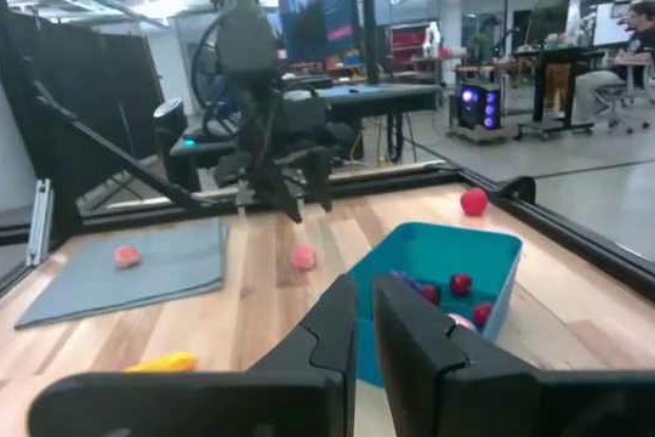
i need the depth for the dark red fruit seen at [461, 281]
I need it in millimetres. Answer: 407 mm
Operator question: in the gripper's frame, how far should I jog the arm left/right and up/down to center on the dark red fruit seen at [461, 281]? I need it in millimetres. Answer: 129 mm to the right and 146 mm down
